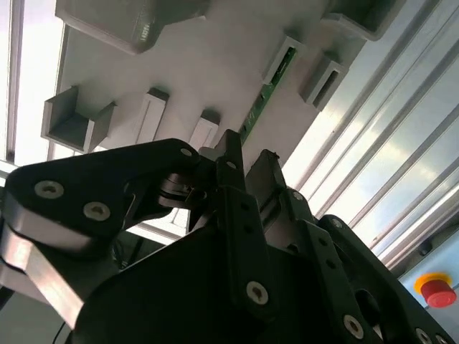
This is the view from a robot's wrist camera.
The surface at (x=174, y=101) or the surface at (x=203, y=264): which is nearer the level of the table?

surface at (x=174, y=101)

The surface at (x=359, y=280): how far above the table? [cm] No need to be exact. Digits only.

17

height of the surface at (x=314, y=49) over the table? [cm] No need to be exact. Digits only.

0

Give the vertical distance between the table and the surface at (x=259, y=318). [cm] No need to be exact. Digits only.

20

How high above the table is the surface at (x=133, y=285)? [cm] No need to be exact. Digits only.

20

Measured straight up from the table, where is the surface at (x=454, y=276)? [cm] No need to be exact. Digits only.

4

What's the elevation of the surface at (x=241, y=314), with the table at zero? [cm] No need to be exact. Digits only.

20

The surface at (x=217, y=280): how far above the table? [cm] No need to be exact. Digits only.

19

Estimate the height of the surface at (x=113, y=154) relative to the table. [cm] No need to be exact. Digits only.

15

